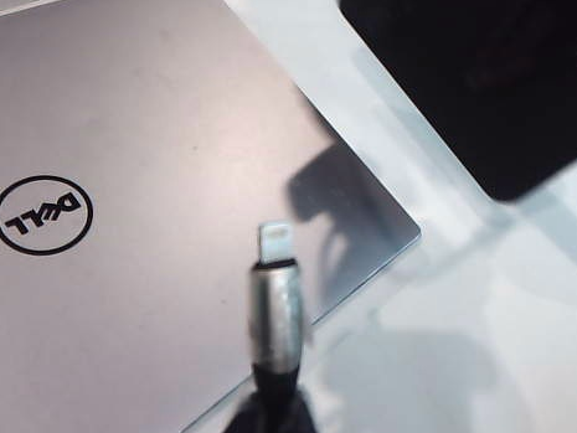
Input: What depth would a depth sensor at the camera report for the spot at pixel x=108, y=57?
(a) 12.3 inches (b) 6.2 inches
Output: (a)
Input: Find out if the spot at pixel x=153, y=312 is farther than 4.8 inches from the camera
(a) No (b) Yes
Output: (b)
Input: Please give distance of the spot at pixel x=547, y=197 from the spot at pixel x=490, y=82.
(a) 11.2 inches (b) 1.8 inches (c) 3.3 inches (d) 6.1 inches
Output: (d)
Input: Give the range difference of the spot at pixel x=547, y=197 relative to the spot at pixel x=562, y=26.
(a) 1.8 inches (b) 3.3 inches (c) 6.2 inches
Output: (c)
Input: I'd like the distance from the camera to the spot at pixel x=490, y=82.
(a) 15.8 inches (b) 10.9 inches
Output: (b)
